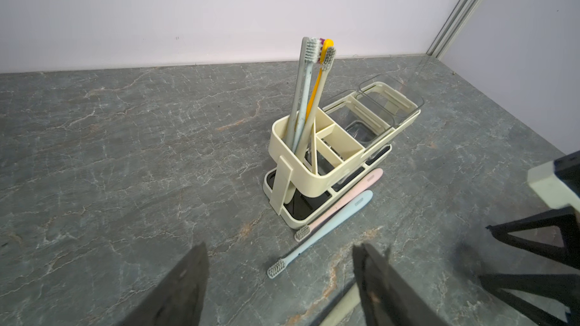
Does the cream toothbrush holder at <343, 145> appear on the left or right relative to the tool tip?
Answer: right
how much to nudge the hand left or right for the blue toothbrush at <333, 221>
Roughly is fine.
Answer: right: 7 cm
Robot self-check: advance 10 cm in gripper direction; still short of the cream toothbrush holder at <343, 145>? (Y/N)
Answer: Y
In the direction the gripper is pointing, how far off is the blue toothbrush at <333, 221>? Roughly is fine.
Answer: approximately 14 cm
